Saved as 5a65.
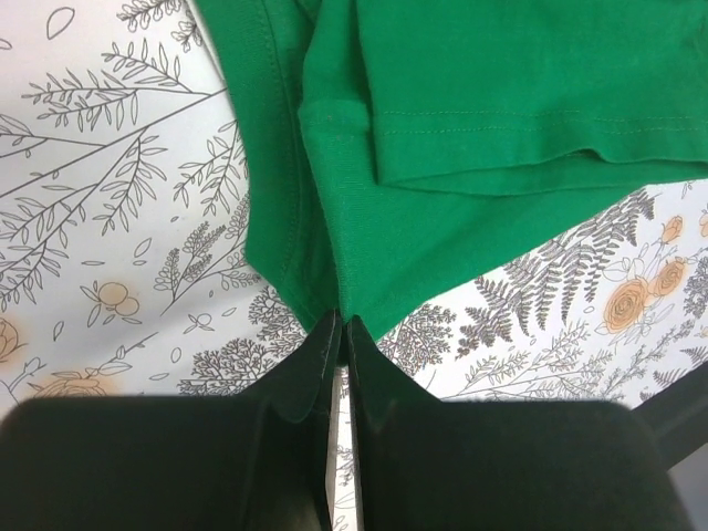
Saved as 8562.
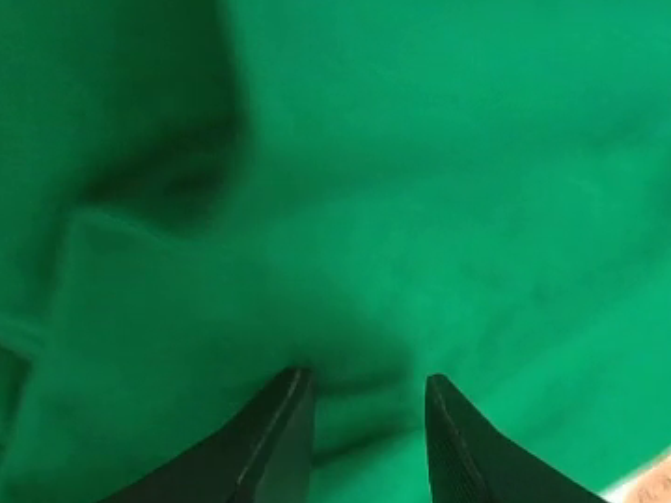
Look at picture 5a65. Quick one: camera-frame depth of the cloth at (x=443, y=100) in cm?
17.2 cm.

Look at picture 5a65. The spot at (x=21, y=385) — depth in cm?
16.6 cm.

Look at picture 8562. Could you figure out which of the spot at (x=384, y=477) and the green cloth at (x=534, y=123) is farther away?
The spot at (x=384, y=477).

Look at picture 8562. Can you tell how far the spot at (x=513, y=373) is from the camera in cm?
16.6 cm.

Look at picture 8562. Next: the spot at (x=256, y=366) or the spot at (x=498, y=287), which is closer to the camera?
The spot at (x=256, y=366).

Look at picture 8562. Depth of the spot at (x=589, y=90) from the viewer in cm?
13.5 cm.

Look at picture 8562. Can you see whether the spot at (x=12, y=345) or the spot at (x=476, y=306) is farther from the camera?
The spot at (x=476, y=306).

